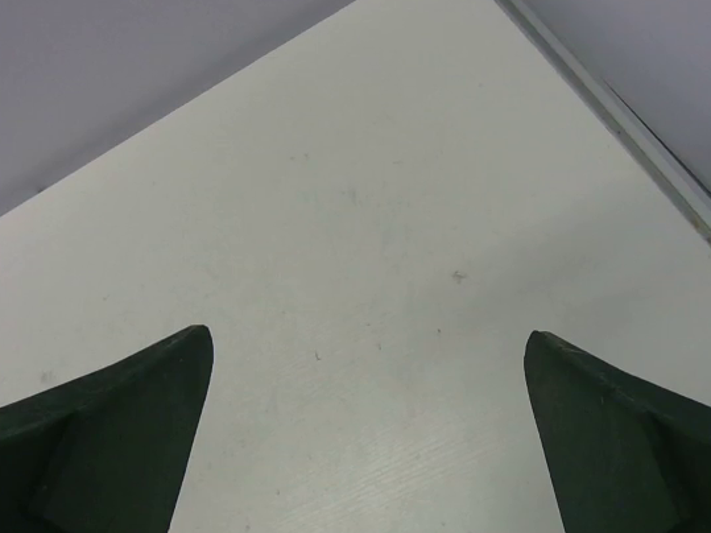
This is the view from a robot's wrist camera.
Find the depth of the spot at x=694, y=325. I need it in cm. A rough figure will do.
Approx. 37 centimeters

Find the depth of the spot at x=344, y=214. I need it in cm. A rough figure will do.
Approx. 51 centimeters

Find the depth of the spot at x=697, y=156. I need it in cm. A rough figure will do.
Approx. 41 centimeters

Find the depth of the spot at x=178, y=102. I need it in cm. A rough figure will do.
Approx. 66 centimeters

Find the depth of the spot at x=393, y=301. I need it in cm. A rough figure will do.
Approx. 46 centimeters

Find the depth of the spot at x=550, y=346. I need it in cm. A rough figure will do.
Approx. 13 centimeters

